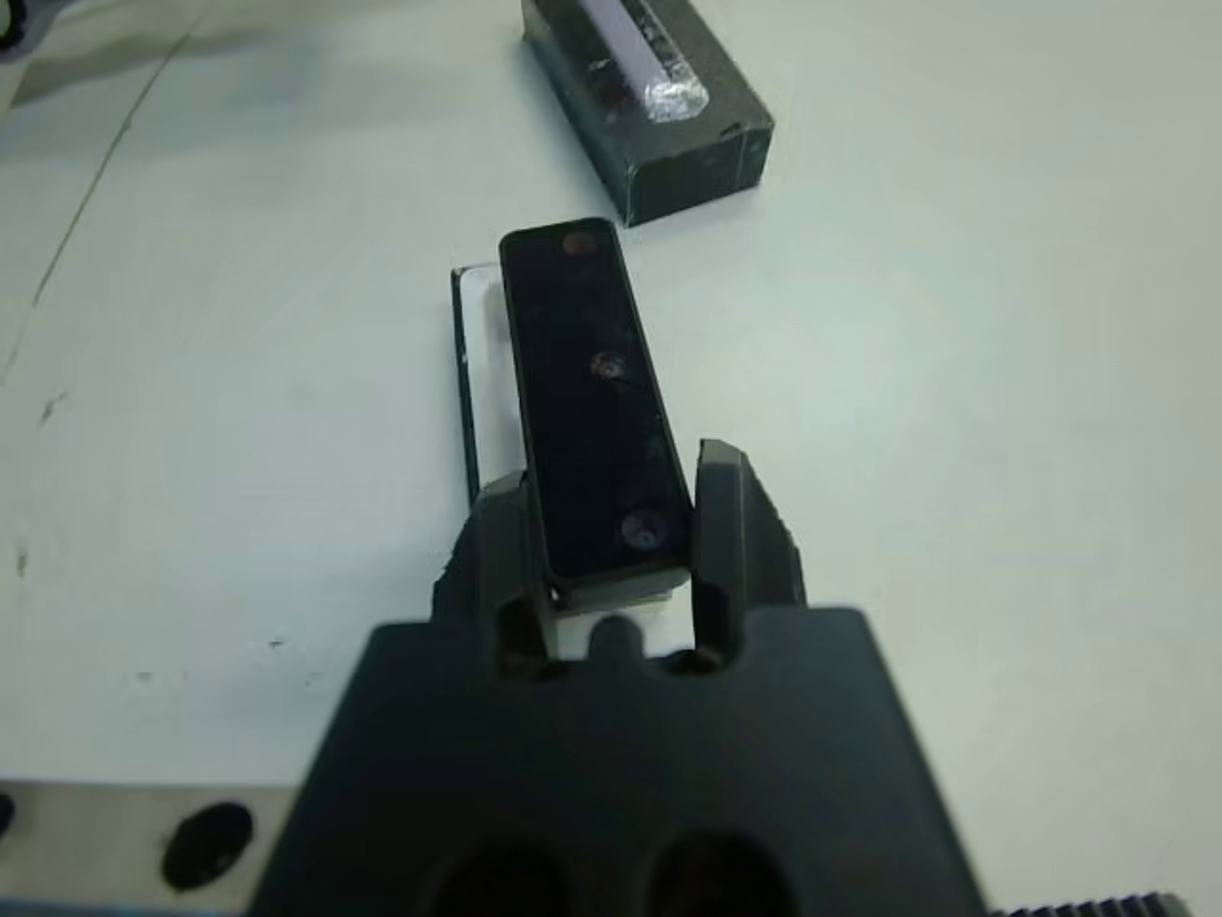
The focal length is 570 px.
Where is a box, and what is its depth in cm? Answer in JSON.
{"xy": [673, 125], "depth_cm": 19.1}
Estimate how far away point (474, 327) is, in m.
0.167
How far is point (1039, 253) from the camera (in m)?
0.205
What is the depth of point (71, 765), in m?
0.145
